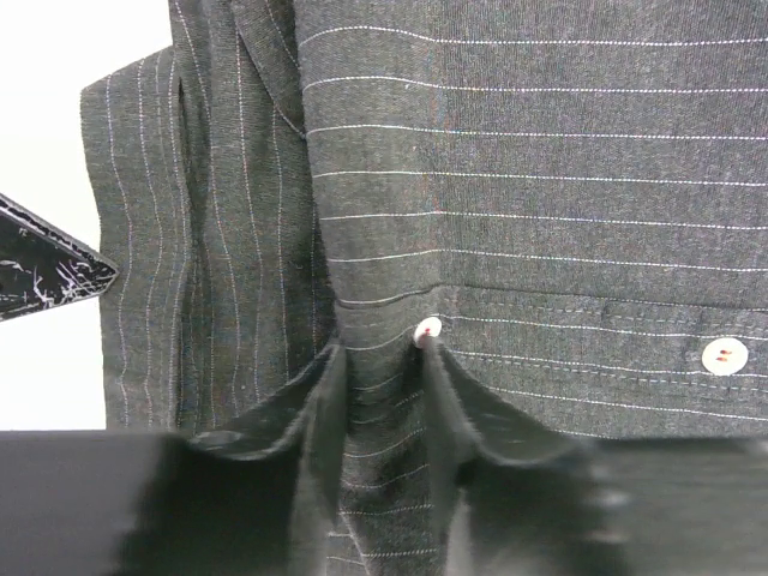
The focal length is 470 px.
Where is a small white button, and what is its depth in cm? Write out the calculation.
Location: (724, 357)
Endpoints: (710, 371), (739, 342)
Apparent size = √((739 - 710)² + (371 - 342)²) = 41 px
Actual size ≈ 1.3 cm
Depth = focal length · actual size / apparent size = 470 · 1.3 / 41 = 14.9 cm
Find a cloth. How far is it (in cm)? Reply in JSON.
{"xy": [532, 173], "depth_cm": 14.8}
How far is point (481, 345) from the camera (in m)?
0.16
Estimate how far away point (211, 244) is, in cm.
17.2
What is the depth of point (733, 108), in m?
0.14
